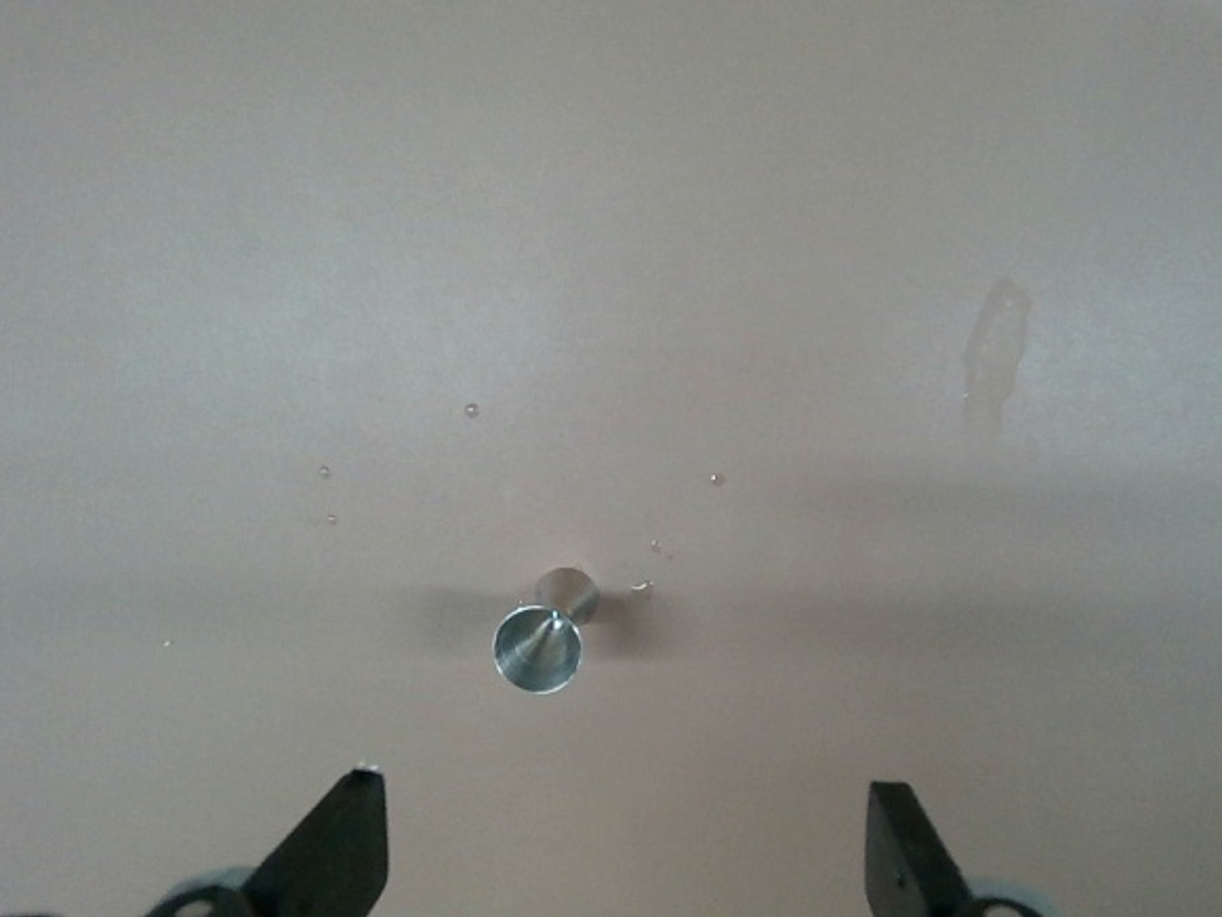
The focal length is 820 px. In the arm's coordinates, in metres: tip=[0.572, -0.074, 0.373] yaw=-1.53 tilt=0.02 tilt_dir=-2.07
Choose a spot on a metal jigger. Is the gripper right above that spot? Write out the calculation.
Metal jigger: pixel (539, 650)
Where the gripper would land: (656, 551)
Offset right in the image ≈ -0.063 m
Offset up in the image ≈ -0.037 m
Image right, in the arm's axes = (cos(yaw), sin(yaw)) = (cos(-1.53), sin(-1.53)) = (0.041, -0.999)
Image up, in the arm's axes = (-sin(yaw), cos(yaw)) = (0.999, 0.041)
Move = offset right × image right + offset up × image up = -0.063 × (0.041, -0.999) + (-0.037) × (0.999, 0.041) = (-0.040, 0.061) m
Target = tip + move = (0.572, -0.074) + (-0.040, 0.061) = (0.532, -0.013) m
Distance to move = √((-0.040)² + 0.061²) = 0.073 m
Lined up (within 0.02 m)? 0.073 ≥ 0.02, so no
